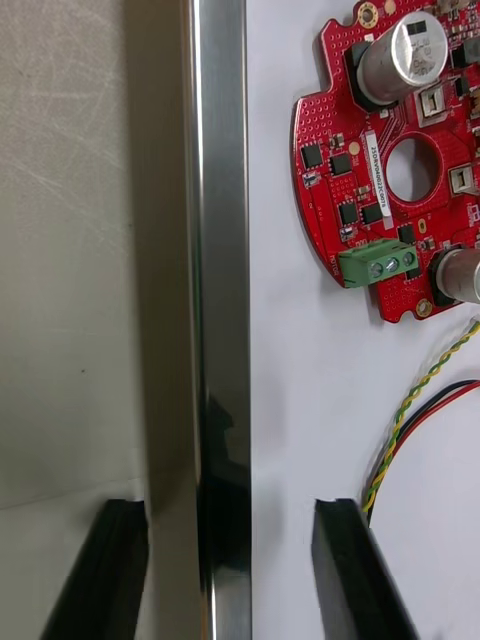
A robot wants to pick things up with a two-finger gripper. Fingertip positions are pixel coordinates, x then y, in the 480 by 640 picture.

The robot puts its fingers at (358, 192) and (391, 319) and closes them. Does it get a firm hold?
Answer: Yes

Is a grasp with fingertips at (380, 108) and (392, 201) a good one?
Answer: No

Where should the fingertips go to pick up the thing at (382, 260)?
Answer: [[365, 205], [383, 309]]

